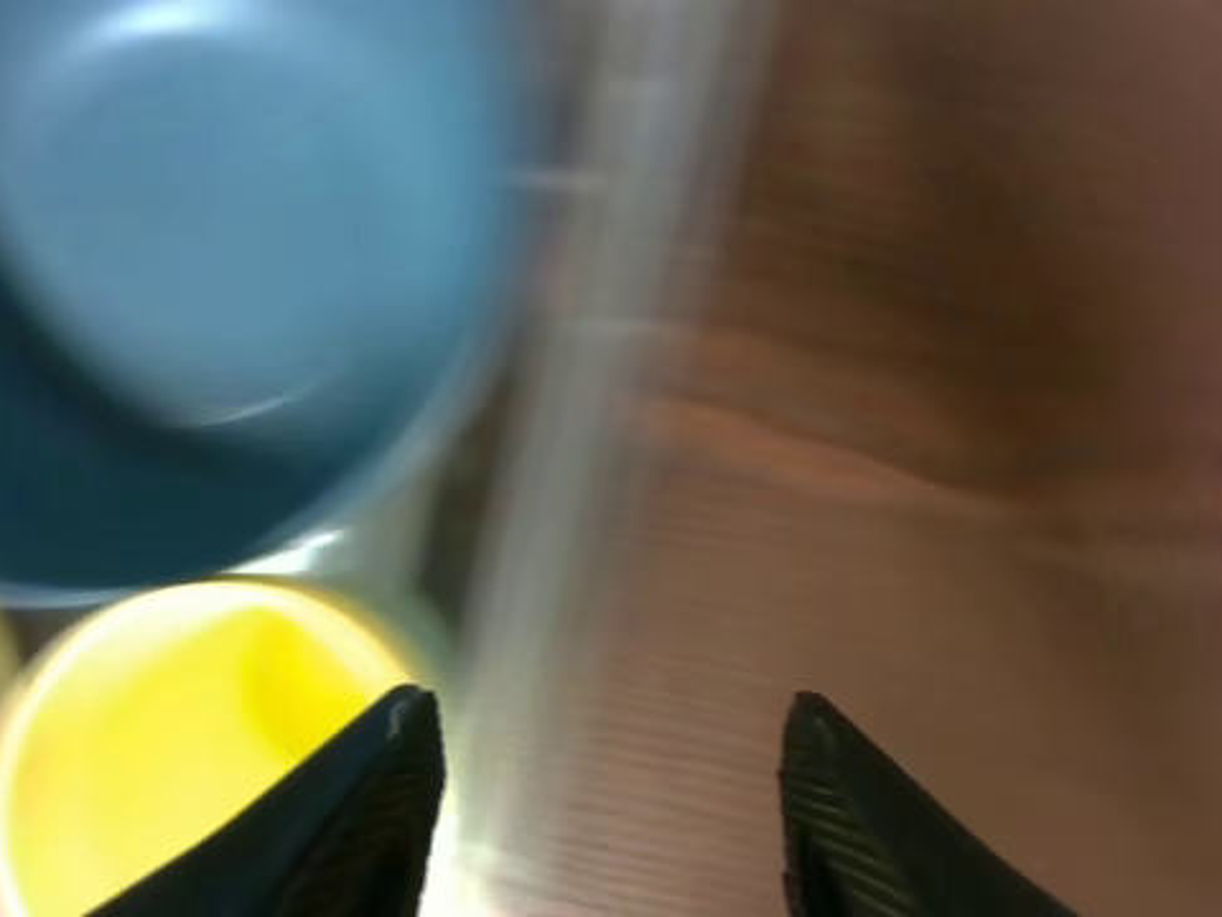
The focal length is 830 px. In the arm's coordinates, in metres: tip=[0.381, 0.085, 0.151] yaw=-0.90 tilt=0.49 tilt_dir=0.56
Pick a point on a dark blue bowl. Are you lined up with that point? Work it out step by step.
Dark blue bowl: at (159, 215)
Going straight down, the gripper lands at: (570, 599)
Error right in the picture ≈ -0.116 m
Error up in the picture ≈ 0.108 m
Picture right, in the arm's axes = (cos(yaw), sin(yaw)) = (cos(-0.90), sin(-0.90)) = (0.622, -0.783)
Picture up, in the arm's axes = (-sin(yaw), cos(yaw)) = (0.783, 0.622)
Move = error right × picture right + error up × picture up = -0.116 × (0.622, -0.783) + 0.108 × (0.783, 0.622) = (0.012, 0.158) m
Goal = tip + move = (0.381, 0.085) + (0.012, 0.158) = (0.393, 0.243) m
Distance to move = √(0.012² + 0.158²) = 0.158 m
Lined up (within 0.02 m)? 0.158 ≥ 0.02, so no
